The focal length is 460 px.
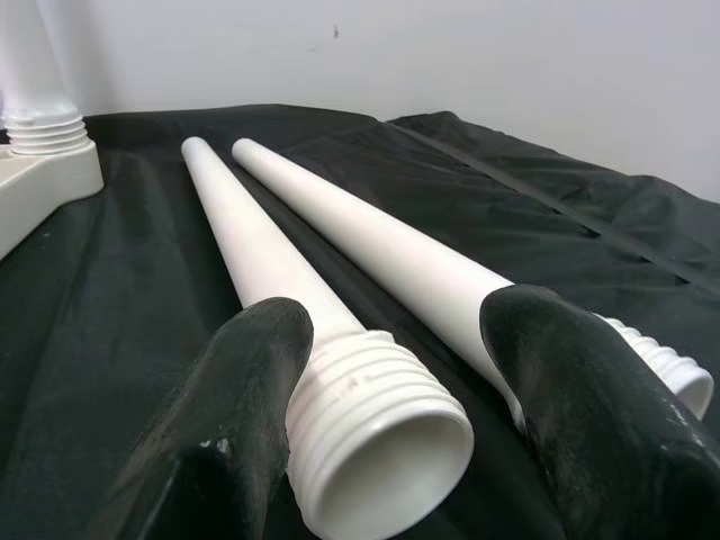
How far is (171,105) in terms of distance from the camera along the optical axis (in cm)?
51.7

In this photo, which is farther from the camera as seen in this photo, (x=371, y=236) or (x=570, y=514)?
(x=371, y=236)

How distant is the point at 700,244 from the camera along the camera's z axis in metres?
0.285

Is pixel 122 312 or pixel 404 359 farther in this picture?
pixel 122 312

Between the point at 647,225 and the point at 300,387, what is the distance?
29.0cm

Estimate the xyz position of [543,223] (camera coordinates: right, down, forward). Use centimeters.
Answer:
(12.2, -2.8, 29.9)

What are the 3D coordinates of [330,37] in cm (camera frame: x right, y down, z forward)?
(-3.6, -27.5, 54.2)

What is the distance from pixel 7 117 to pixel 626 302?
42.3 centimetres

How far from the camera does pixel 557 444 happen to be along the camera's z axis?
7.0 centimetres

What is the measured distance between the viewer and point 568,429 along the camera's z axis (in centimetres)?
6.8

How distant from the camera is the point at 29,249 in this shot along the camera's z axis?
0.861 ft

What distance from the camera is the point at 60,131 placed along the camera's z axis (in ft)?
1.087

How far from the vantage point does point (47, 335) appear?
0.619 ft

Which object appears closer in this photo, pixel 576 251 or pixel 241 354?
pixel 241 354

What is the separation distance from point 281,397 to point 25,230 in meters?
0.273

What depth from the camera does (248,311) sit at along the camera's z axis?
0.296 ft

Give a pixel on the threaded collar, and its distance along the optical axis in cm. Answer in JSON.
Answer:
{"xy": [371, 388], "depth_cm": 9.8}

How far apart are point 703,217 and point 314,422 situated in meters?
0.342
